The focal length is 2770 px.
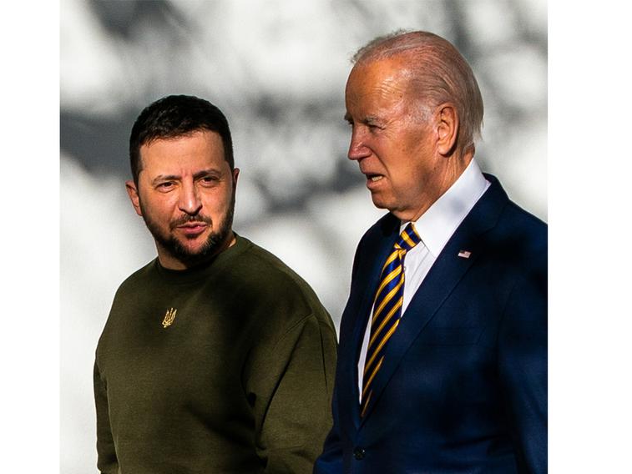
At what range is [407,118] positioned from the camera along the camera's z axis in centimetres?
652

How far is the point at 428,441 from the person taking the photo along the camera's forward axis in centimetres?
636

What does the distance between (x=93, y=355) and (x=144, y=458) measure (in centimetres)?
55

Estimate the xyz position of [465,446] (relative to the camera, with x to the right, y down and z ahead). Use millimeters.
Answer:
(340, 477, 6290)

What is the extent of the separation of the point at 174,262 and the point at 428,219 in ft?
3.48

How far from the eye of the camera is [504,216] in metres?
6.49

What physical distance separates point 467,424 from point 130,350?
1457mm

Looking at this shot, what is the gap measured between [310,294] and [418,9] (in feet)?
2.57

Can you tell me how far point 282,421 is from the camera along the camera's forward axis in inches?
273

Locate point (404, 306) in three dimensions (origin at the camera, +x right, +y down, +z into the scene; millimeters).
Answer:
(210, 165, 6563)

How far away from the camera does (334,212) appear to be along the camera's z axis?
7.22m

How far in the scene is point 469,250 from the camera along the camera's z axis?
644 centimetres

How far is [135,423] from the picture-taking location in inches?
289

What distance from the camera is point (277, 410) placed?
6.93m

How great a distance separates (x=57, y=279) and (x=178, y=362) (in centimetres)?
69

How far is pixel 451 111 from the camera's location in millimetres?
6556

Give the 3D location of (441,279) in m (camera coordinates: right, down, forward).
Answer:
(0.29, 0.10, 6.47)

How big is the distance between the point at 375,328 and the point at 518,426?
1.74ft
